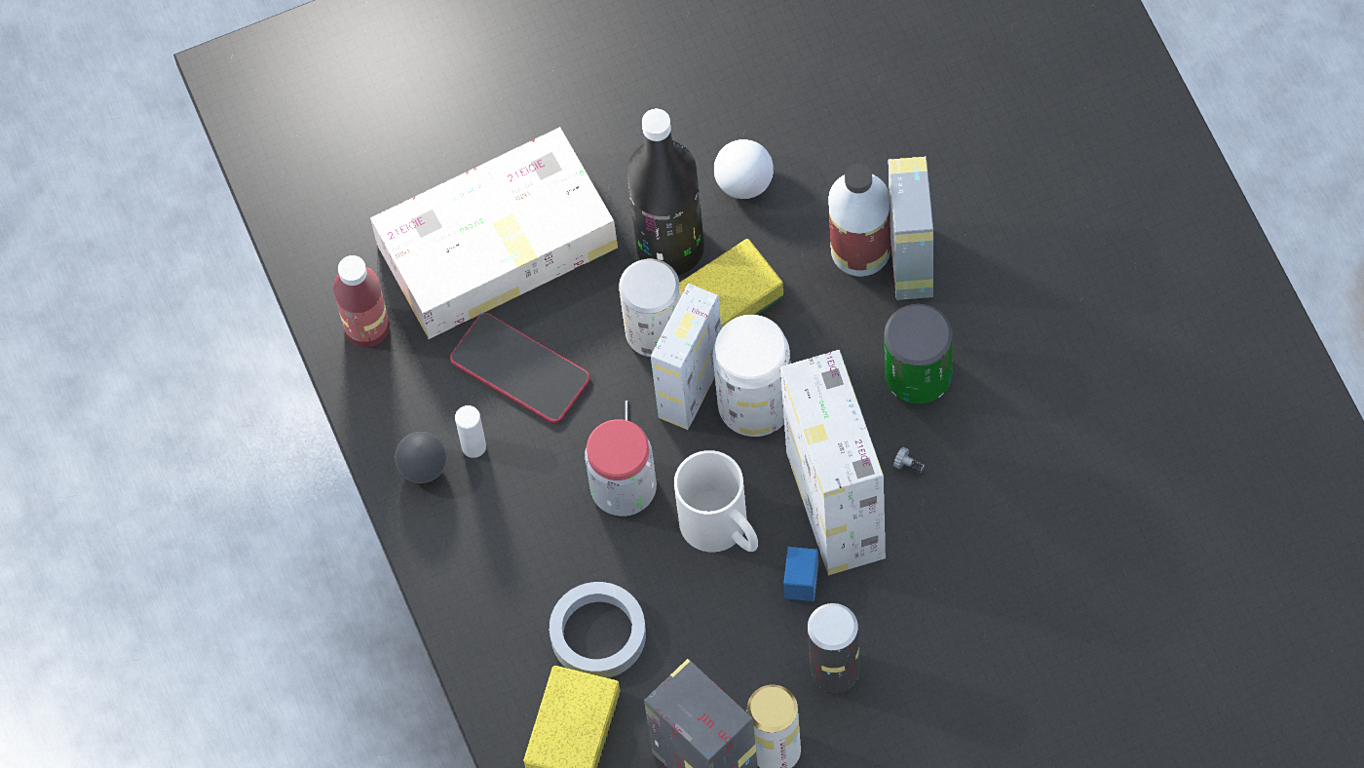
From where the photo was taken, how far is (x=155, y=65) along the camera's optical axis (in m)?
6.378

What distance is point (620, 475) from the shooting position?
16.715ft

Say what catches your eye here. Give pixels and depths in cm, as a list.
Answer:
- box (699, 723): 491.6 cm
- phone (519, 367): 526.5 cm

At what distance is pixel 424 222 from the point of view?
5.278 metres

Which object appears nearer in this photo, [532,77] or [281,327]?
[532,77]

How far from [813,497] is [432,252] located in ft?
1.742

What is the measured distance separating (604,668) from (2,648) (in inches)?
48.24

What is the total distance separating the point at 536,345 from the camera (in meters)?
5.275

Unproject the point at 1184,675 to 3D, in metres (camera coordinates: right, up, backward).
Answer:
(0.538, -0.313, -5.085)

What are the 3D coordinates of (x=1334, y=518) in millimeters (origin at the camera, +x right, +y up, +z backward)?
(708, -145, -5152)

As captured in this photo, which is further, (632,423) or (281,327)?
(281,327)

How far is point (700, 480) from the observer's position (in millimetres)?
5167

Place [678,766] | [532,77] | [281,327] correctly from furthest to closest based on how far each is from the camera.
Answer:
[281,327] → [532,77] → [678,766]

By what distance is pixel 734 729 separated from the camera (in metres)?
4.911

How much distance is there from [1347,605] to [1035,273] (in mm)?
518

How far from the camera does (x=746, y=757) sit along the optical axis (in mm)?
4996

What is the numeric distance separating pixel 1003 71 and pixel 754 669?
776mm

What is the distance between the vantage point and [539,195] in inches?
208.06
